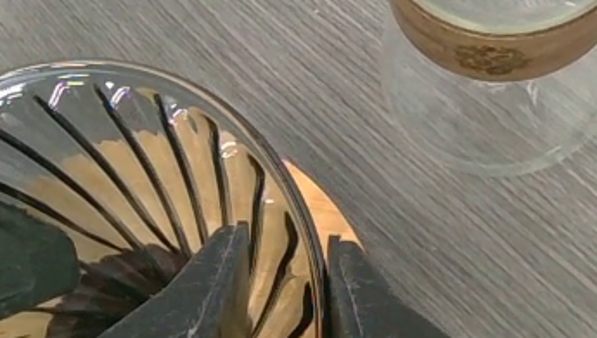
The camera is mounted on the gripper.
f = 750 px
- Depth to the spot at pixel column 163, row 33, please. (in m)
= 0.336
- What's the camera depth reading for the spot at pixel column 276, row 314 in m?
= 0.161
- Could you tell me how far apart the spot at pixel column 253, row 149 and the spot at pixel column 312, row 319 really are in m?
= 0.039
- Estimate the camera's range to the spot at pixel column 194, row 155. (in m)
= 0.165
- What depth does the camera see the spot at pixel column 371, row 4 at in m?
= 0.318
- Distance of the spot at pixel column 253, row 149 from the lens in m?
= 0.159
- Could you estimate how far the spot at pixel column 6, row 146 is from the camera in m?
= 0.162
